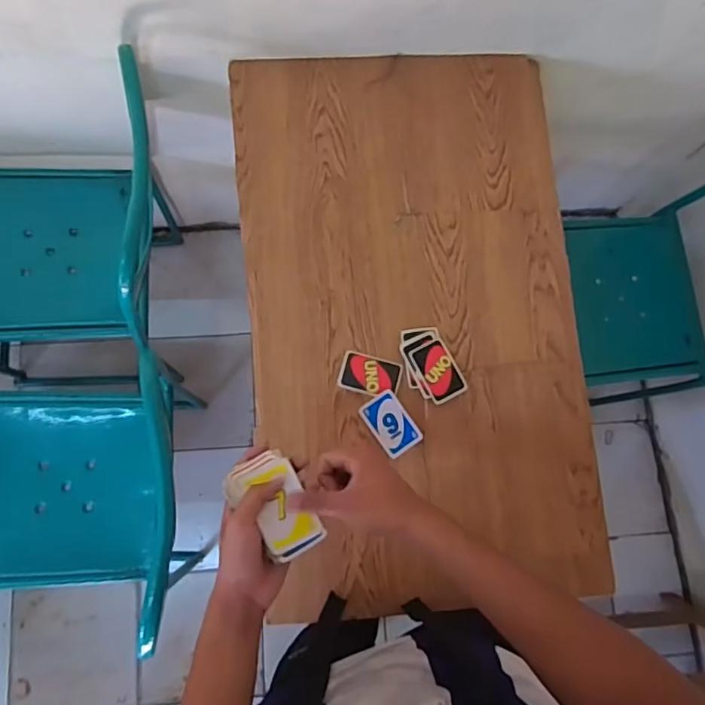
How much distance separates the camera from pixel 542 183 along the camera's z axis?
83.6cm

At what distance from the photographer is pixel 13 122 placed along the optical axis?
0.967 metres

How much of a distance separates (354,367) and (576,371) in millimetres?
319

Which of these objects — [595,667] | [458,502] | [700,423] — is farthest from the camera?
[700,423]

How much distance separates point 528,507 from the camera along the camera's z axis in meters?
0.759

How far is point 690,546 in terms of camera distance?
52.51 inches

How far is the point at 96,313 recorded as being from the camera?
1.099 m

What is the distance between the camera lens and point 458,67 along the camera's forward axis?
0.859 metres

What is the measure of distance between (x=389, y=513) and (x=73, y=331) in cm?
84.3

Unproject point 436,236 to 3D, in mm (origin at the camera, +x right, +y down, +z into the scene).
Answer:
(124, -171, 818)

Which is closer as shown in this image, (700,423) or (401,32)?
(401,32)

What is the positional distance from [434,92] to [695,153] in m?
0.724

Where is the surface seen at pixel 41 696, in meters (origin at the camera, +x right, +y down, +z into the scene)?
(-0.717, 0.792, 1.274)

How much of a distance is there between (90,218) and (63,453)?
44.0cm

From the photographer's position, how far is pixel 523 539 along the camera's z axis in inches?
29.52

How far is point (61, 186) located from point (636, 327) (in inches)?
44.09

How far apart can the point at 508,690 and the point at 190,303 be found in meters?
1.132

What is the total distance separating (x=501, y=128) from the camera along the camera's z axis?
0.852 m

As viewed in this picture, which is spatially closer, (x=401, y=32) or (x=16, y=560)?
(x=401, y=32)

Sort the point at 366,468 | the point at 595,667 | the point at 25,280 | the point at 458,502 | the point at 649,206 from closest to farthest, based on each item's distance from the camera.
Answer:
the point at 595,667, the point at 366,468, the point at 458,502, the point at 25,280, the point at 649,206

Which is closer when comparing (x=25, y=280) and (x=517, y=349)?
(x=517, y=349)

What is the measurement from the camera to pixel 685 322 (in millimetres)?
1057

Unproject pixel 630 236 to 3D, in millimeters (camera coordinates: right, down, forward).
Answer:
(541, -226, 1075)
